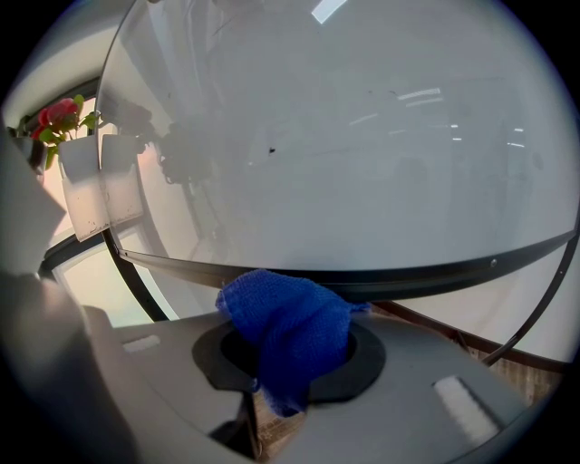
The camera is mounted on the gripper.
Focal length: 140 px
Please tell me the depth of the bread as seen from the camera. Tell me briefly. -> No bread in view, so I can't say.
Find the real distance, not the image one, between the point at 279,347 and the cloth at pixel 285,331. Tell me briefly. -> Around 1.3 centimeters.
